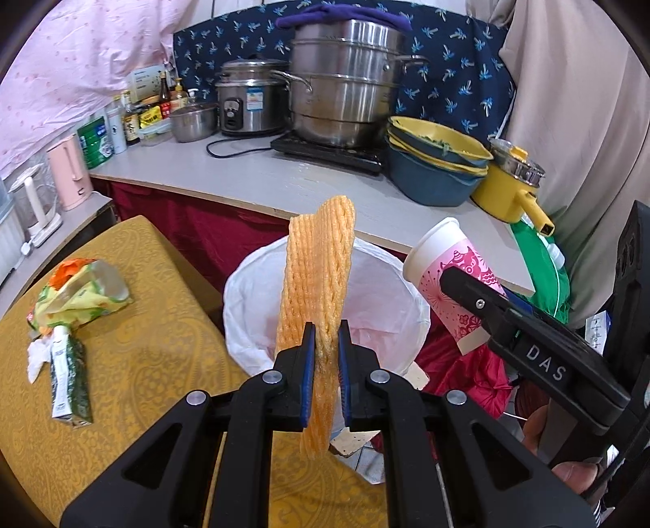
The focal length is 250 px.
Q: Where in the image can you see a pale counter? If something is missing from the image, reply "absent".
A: x=284, y=182
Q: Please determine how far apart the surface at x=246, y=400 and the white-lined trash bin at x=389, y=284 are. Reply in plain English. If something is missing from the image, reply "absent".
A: The distance is about 33.4 cm.
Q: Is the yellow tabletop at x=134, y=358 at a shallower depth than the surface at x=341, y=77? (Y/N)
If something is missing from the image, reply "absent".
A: Y
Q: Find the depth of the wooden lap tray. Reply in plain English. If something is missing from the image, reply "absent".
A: absent
